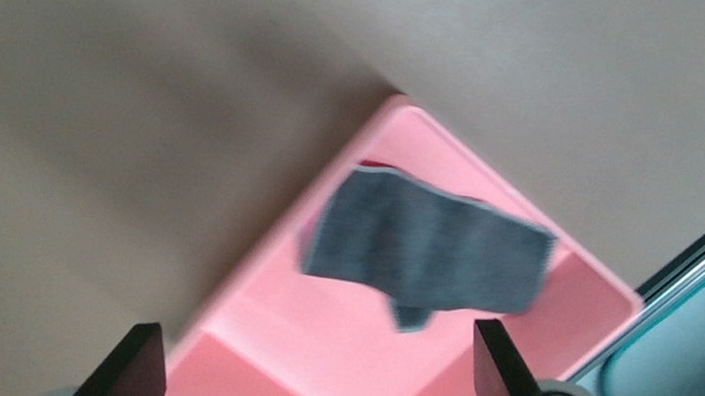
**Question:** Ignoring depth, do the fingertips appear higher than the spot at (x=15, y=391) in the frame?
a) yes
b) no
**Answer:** a) yes

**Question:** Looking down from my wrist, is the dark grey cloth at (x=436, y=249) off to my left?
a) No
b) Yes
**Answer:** a) No

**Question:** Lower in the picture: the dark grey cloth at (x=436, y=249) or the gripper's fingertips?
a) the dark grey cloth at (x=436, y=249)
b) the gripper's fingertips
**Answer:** b) the gripper's fingertips

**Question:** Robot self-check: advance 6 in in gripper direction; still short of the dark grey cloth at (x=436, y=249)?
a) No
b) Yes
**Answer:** b) Yes

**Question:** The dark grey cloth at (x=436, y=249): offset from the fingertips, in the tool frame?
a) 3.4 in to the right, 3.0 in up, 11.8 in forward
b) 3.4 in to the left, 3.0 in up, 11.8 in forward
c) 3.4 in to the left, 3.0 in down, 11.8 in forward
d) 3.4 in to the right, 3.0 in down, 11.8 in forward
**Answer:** d) 3.4 in to the right, 3.0 in down, 11.8 in forward

